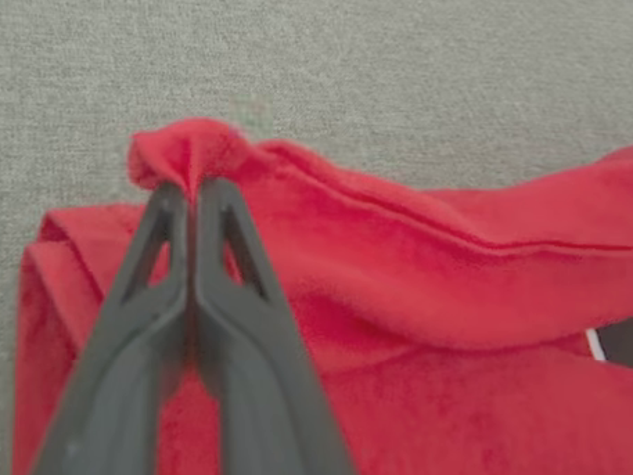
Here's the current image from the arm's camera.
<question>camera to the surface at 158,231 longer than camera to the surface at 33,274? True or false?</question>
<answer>false</answer>
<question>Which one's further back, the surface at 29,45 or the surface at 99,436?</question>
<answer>the surface at 29,45</answer>
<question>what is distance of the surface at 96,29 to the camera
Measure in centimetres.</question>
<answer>~18.9 cm</answer>
